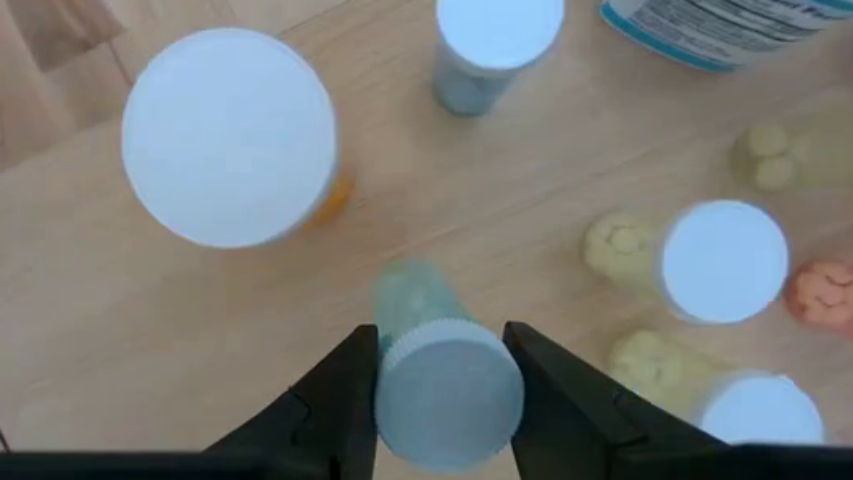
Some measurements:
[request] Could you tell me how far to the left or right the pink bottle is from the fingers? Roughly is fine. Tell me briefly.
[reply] 13 cm right, roughly.
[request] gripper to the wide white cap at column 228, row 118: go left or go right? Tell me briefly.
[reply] The wide white cap at column 228, row 118? left.
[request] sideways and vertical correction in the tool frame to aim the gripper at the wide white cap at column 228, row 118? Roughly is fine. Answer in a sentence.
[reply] The gripper should go 4 cm left and 5 cm up.
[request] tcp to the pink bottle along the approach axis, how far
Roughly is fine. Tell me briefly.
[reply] Close to 5 cm.
